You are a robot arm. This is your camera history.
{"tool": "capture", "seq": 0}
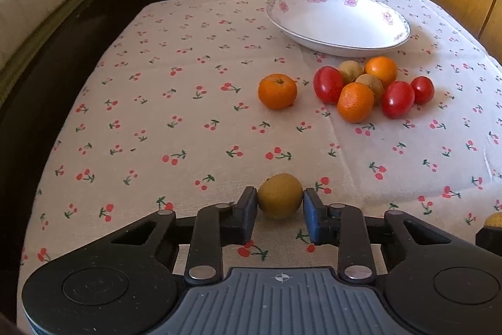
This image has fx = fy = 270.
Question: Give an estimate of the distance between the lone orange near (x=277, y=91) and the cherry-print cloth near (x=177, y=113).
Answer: Estimated: 93 mm.

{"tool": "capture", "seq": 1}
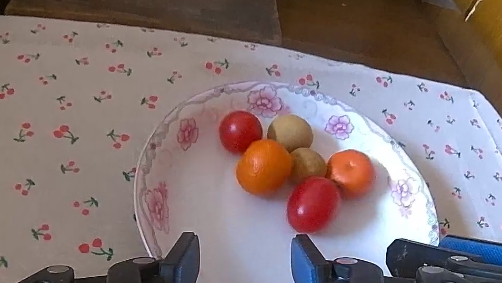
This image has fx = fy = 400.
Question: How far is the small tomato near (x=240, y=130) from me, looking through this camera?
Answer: Looks like 246 mm.

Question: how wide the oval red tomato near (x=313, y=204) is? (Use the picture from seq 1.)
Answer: Around 36 mm, I'd say.

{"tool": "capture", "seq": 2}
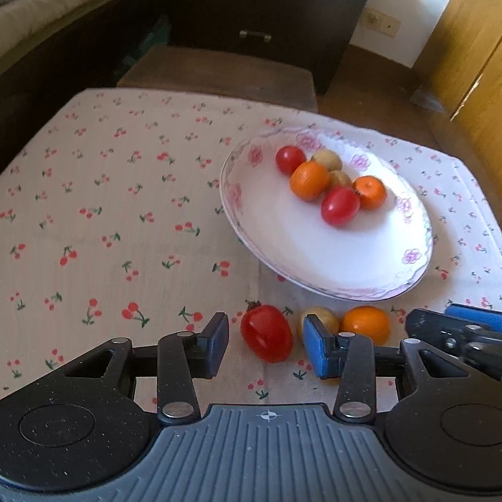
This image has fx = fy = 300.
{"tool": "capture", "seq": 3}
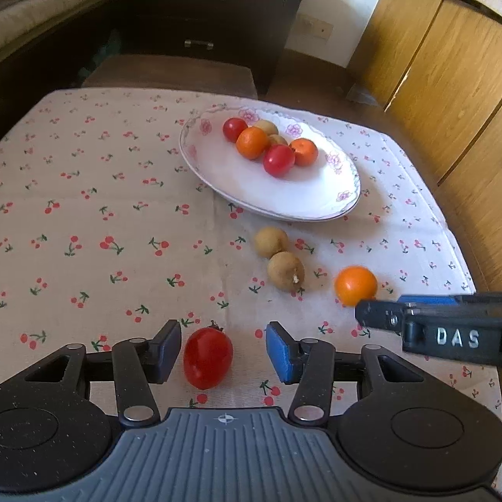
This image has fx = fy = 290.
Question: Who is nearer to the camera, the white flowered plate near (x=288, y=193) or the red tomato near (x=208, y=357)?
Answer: The red tomato, I think.

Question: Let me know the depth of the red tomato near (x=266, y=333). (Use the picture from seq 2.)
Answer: About 172 mm from the camera.

